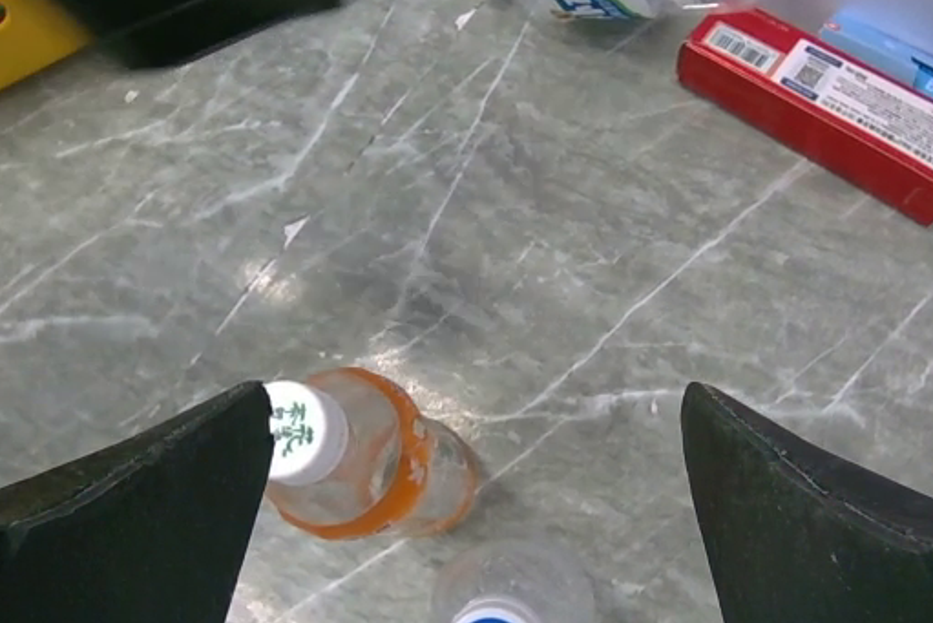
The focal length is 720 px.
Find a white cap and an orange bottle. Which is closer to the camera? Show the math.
White cap: at (309, 424), depth ≈ 21.2 cm
Orange bottle: at (362, 466), depth ≈ 23.5 cm
Compare the depths: 21.2 < 23.5
Closer: white cap
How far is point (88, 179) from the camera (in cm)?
51.2
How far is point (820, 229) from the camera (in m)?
0.448
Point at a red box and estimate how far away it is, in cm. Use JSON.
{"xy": [897, 143], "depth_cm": 41.4}
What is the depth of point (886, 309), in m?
0.429
